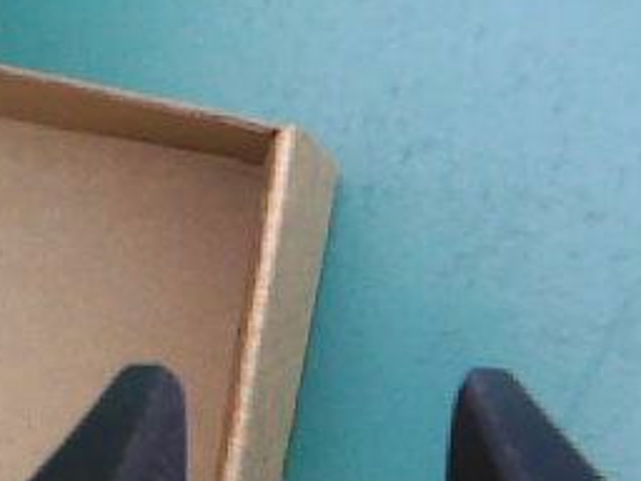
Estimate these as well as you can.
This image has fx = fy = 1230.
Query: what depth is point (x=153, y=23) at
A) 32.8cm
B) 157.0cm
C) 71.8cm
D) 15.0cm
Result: A)
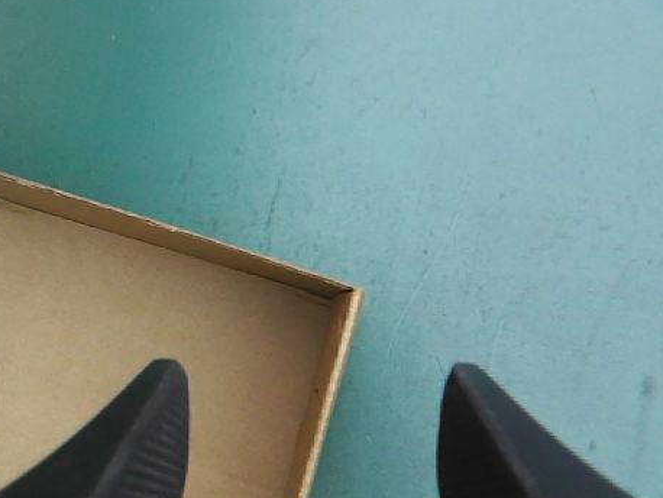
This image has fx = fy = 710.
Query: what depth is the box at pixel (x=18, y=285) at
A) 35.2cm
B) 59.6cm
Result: A)
